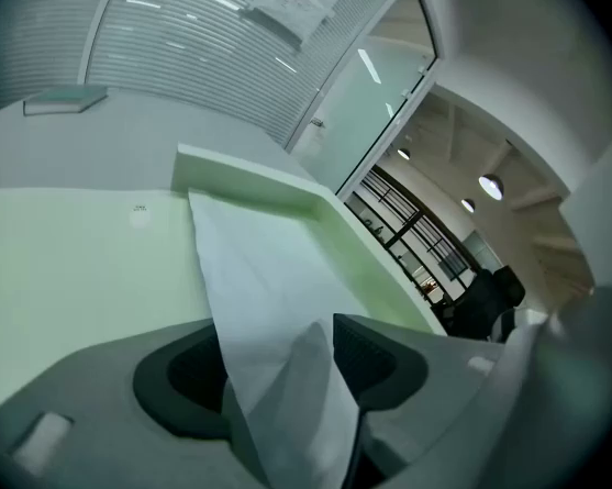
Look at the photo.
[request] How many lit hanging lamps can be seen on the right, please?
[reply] There are three lit hanging lamps.
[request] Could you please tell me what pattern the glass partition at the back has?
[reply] Horizontal stripes
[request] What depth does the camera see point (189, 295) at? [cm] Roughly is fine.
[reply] 11 cm.
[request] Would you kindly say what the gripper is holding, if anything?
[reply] The gripper is holding a white sheet that looks like paper or thin cloth.
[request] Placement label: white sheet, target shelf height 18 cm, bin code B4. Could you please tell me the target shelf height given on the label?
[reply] 18 cm
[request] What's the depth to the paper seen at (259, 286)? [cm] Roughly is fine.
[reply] Approximately 14 cm.
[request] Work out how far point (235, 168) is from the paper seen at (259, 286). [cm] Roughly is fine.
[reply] 12 cm
